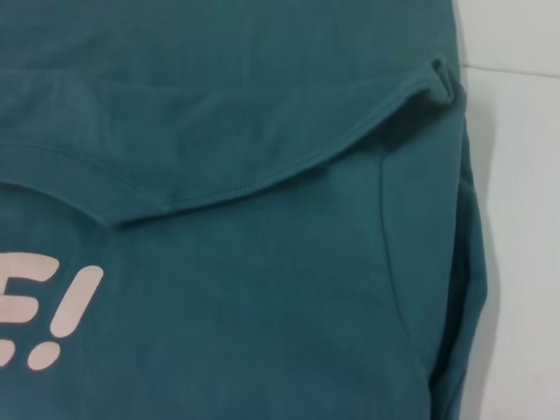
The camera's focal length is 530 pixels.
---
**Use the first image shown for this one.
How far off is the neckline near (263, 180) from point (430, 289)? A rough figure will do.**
97 millimetres

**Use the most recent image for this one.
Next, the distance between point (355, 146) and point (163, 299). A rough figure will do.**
121 millimetres

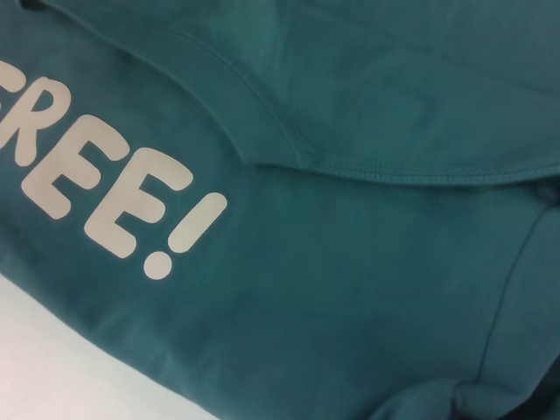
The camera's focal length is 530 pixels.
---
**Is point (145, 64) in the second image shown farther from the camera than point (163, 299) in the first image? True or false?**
True

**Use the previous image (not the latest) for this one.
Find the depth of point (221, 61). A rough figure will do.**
325 millimetres

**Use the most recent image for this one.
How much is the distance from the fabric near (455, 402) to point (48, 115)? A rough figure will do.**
246 millimetres

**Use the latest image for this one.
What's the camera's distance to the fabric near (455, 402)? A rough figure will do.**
213 millimetres

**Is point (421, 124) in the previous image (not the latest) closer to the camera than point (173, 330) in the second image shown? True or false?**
False

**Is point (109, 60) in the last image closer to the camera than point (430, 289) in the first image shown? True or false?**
False

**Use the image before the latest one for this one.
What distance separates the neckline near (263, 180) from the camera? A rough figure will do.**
267 millimetres

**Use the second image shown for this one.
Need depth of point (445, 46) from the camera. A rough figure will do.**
277 millimetres

